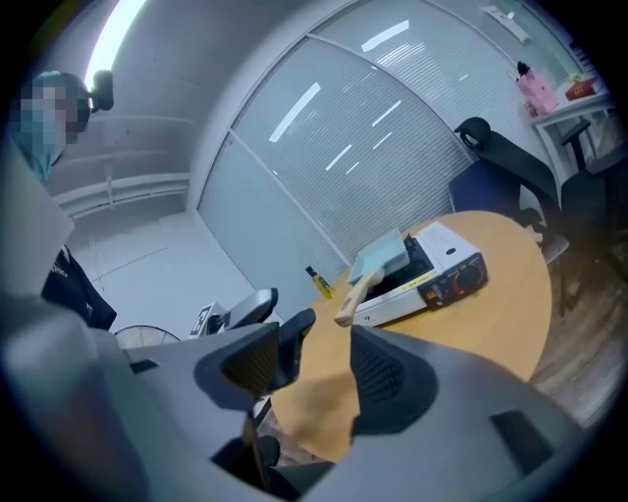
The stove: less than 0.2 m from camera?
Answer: no
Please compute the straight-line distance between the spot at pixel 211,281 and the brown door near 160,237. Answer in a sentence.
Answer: I can't answer that: there isn't a brown door in the photo.
